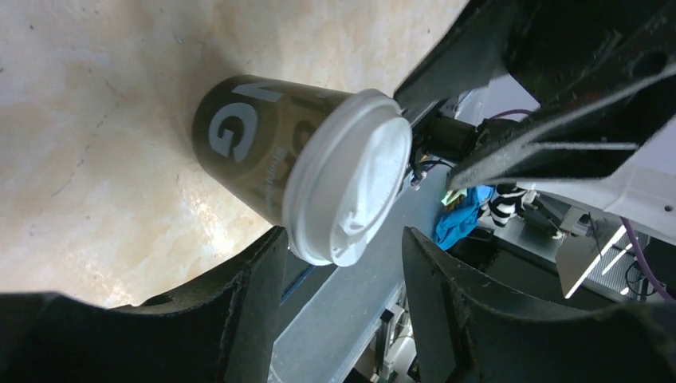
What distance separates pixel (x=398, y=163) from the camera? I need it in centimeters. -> 18.1 cm
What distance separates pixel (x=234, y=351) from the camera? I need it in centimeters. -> 8.0 cm
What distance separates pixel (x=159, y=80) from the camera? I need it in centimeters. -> 16.7 cm
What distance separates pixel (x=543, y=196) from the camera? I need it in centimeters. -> 132.2 cm
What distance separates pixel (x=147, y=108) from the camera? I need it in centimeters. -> 16.8 cm
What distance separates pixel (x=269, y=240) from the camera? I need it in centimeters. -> 12.5 cm
